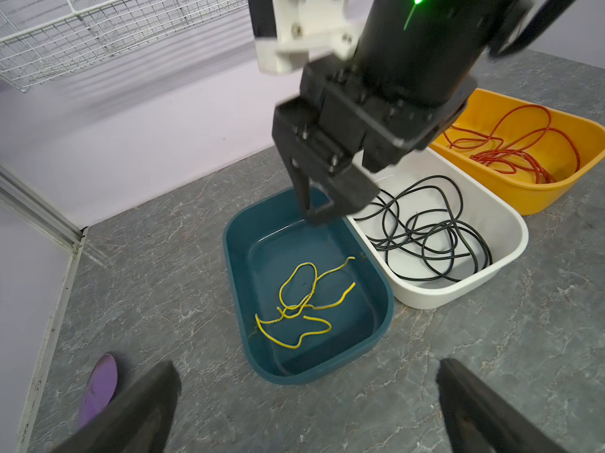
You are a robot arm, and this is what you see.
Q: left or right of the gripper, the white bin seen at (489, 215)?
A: right
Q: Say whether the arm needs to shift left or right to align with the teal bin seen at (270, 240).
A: left
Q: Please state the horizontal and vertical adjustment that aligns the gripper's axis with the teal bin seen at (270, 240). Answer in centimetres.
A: 4.8 cm left, 12.1 cm down
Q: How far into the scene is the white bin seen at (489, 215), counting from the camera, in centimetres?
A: roughly 32.2 cm
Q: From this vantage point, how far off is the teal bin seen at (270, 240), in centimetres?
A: roughly 43.0 cm
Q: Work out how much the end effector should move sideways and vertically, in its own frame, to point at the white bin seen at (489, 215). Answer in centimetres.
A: 23.4 cm right, 4.3 cm down
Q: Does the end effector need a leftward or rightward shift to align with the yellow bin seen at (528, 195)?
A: right
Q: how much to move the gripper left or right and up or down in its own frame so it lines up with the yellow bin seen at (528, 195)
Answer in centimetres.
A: 28.5 cm right, 2.4 cm down
